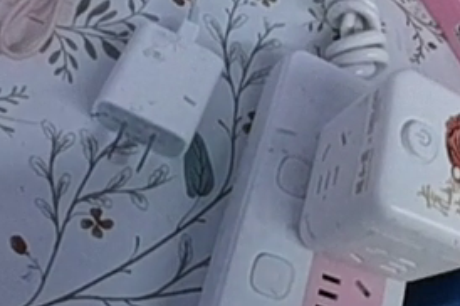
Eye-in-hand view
Q: If the round power button located at 417,135 and the white plug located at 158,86 swapped places, which way would the white plug have to move across the image, right or left?
A: right
Q: Would the white plug be cut away before the middle if you cropped the photo bit by bit from its right side?
A: no
Q: If the image were cropped to keep only x < width / 2, would the round power button located at 417,135 be cut out?
A: yes
